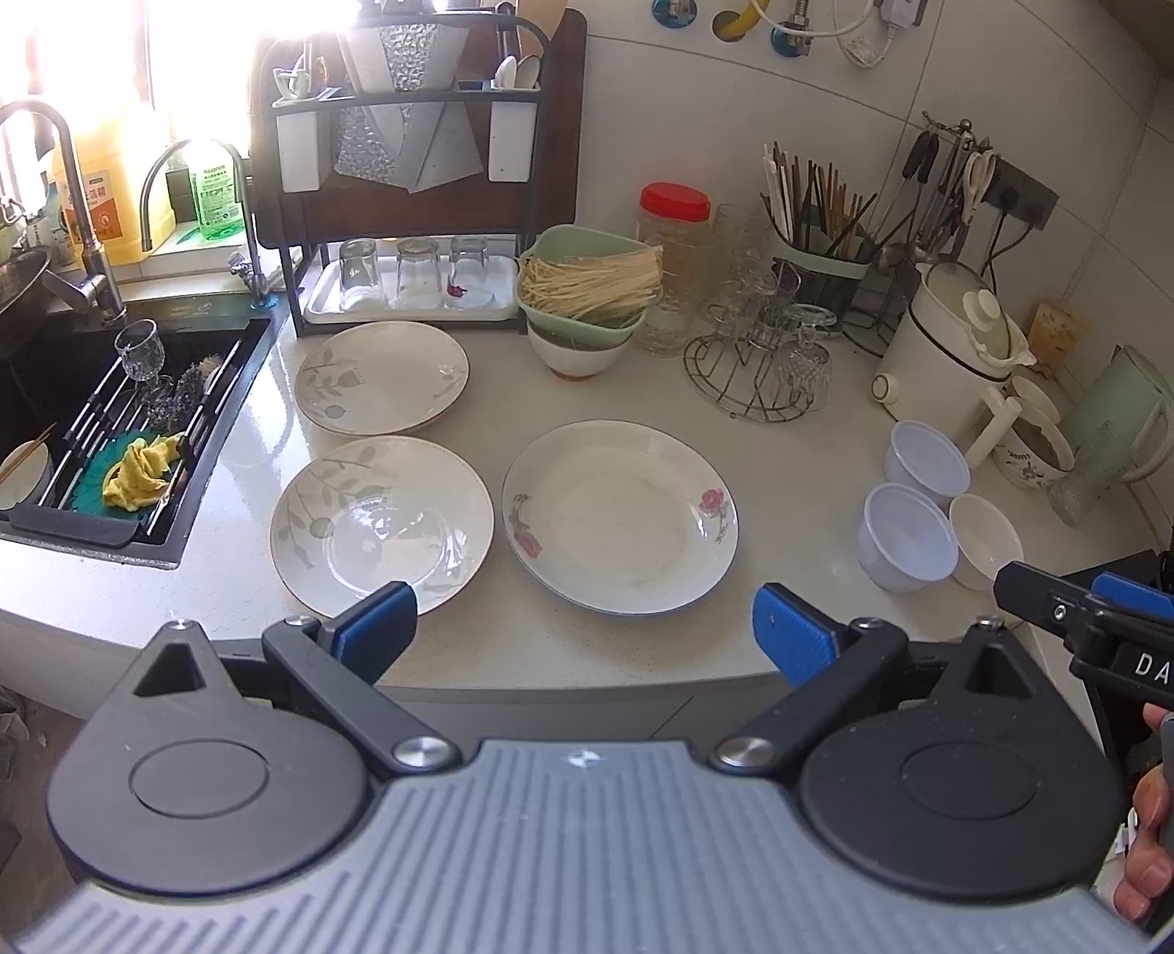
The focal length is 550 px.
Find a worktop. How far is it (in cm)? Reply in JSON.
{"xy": [793, 505], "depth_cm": 52.8}
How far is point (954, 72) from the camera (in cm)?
51.9
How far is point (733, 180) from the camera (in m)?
0.675
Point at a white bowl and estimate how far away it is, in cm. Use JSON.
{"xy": [986, 539], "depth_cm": 51.7}
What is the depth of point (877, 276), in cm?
75.8
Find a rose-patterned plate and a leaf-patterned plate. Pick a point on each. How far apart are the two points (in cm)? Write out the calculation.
Rose-patterned plate: at (621, 517), depth ≈ 48.2 cm
Leaf-patterned plate: at (382, 525), depth ≈ 44.3 cm
Gap in the image plane ≈ 20.4 cm
Depth gap = 48.2 − 44.3 = 3.9 cm
Total distance = √(gap in the image plane² + depth gap²) = √(20.4² + 3.9²) = 20.8 cm
